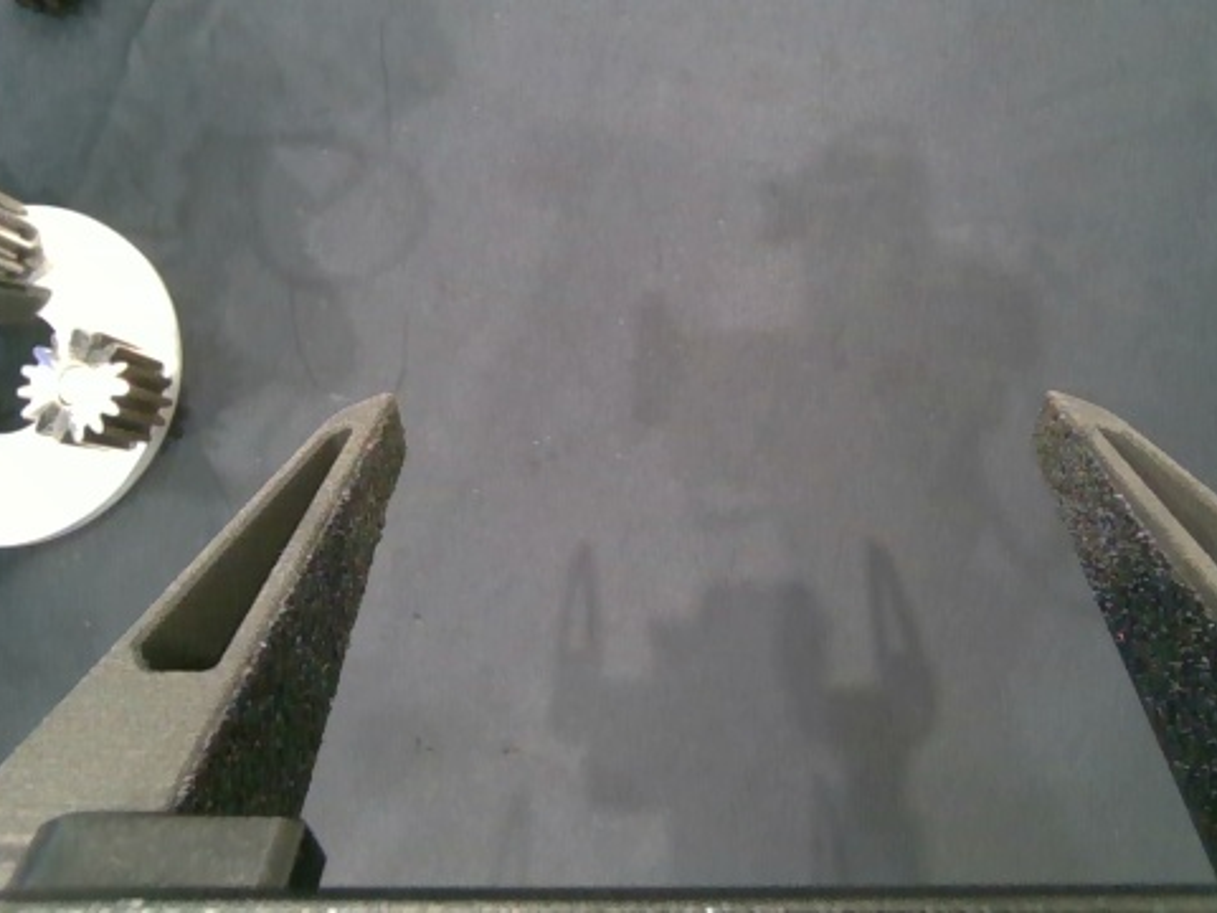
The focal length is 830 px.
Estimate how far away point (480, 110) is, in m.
0.328
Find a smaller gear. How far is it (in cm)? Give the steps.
Position in the image: (92, 391)
Endpoints: (85, 444), (106, 339)
Apparent span = sqrt((106 - 85)**2 + (444 - 339)**2) = 107 px
True span ~ 3.8 cm
Depth = focal length * true span / apparent span = 830 * 3.8 / 107 = 29.5 cm
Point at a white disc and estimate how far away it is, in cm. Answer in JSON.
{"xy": [36, 485], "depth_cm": 31.6}
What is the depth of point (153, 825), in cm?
6.3
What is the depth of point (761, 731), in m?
0.285
